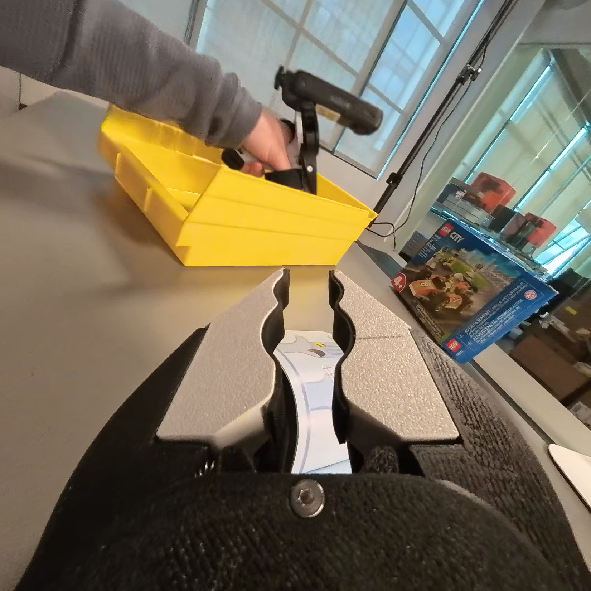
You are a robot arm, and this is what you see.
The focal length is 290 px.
### Depth to the surface at 148,565, please. Report lengths in inches.
1.7

### Find the depth of the surface at 390,136. Report lengths in inches.
128.4

### For this image, determine the depth of the surface at 507,265. Report lengths in inches.
14.0

